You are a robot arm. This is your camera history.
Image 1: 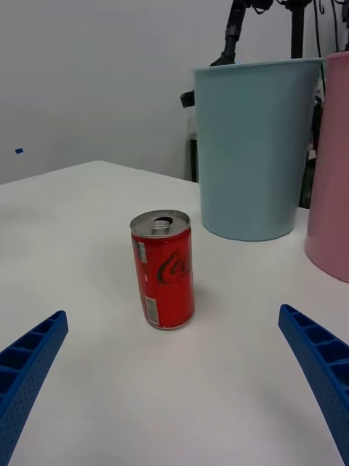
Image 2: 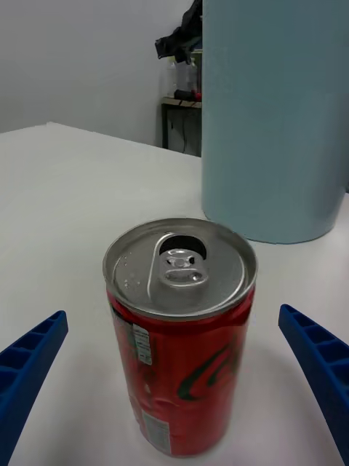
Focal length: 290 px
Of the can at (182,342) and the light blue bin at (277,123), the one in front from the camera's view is the can.
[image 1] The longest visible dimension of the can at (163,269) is 4.4 inches.
